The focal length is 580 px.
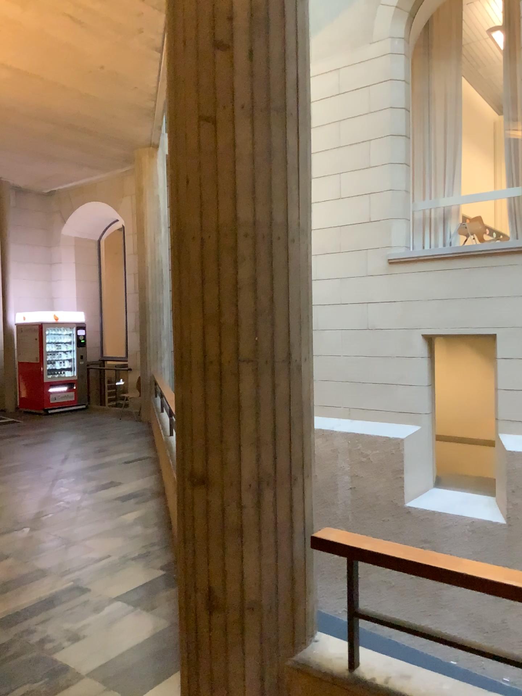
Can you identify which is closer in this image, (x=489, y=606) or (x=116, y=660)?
(x=489, y=606)

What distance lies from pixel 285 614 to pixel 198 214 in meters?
1.47

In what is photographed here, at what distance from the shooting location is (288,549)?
2082 mm

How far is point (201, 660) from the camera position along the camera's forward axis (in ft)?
6.83

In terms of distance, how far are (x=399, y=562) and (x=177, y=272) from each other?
123 cm

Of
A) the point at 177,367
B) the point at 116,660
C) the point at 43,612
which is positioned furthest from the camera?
the point at 43,612

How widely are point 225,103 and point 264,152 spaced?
21 cm

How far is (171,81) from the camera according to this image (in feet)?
6.77

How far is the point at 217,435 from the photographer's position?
2.02m

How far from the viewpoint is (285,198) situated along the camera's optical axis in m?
2.01

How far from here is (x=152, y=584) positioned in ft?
12.1

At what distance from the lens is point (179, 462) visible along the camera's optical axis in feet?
6.89

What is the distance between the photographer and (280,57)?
2.01 meters

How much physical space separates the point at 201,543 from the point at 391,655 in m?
0.78

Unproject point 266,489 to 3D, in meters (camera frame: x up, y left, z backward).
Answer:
(-0.52, -0.02, -2.02)

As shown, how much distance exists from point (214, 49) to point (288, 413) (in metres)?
1.28

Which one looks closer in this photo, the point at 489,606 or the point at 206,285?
the point at 489,606

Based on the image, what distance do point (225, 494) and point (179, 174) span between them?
3.75ft

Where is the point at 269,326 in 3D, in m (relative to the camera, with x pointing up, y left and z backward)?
(0.05, -0.03, -2.00)

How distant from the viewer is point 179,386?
2.11 metres

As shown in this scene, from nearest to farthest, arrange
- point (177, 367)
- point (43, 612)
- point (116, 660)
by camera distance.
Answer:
point (177, 367) → point (116, 660) → point (43, 612)

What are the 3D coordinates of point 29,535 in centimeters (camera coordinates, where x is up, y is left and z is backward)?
(-151, 178, -447)
